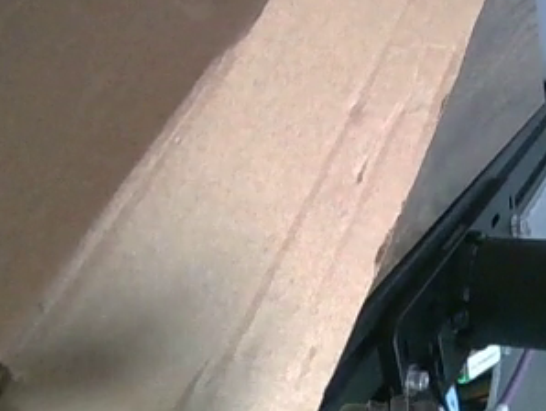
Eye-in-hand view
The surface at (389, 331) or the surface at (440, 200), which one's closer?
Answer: the surface at (389, 331)
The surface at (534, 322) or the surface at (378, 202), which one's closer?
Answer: the surface at (378, 202)
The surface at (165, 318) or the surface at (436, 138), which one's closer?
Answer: the surface at (165, 318)
